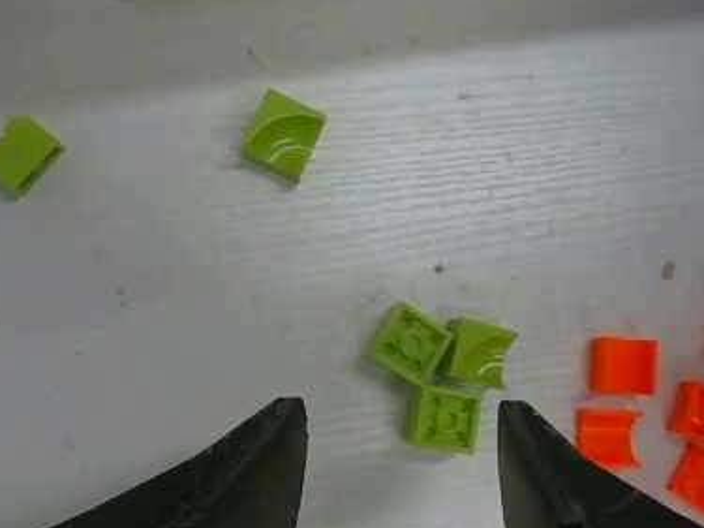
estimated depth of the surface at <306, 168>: 0.20 m
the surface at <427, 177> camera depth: 0.20 m
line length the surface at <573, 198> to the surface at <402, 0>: 0.07 m
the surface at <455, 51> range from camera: 0.21 m
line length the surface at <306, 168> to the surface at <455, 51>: 0.05 m
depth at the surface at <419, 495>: 0.19 m
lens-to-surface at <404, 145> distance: 0.20 m
